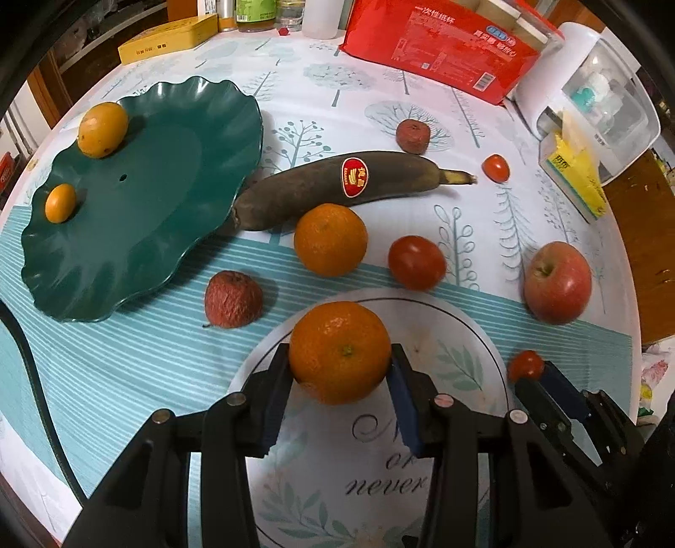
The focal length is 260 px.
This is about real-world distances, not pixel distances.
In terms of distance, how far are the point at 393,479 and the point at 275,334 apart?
11.4 cm

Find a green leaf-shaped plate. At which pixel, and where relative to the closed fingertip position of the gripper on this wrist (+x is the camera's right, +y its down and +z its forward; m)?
[139,202], offset (-0.142, -0.096, 0.010)

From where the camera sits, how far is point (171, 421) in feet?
0.20

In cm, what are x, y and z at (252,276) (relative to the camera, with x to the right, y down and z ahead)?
(-4.9, -0.5, 14.6)

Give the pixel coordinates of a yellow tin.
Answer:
(168, 38)

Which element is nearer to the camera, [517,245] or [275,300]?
[275,300]

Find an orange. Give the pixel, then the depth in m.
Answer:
[339, 351], 0.096 m

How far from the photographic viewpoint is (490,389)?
150 mm

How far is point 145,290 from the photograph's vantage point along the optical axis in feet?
0.35

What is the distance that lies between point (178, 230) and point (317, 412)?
0.13m

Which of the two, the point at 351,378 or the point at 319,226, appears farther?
the point at 319,226

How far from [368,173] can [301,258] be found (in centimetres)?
6.7

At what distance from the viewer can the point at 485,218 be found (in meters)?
0.20

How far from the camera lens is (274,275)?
0.488 ft

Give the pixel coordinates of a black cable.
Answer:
(38, 404)

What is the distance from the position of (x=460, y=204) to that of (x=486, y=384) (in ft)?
0.48

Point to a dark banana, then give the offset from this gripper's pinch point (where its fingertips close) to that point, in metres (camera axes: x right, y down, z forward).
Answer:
(338, 185), offset (0.001, -0.092, 0.010)

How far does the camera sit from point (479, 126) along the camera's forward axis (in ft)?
0.84

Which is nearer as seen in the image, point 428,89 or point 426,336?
point 426,336

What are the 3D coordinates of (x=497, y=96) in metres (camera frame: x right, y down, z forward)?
(0.267, -0.314, 0.281)

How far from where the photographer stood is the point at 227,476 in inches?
1.77

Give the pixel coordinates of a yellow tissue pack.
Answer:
(576, 176)

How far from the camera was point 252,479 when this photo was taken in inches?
4.32
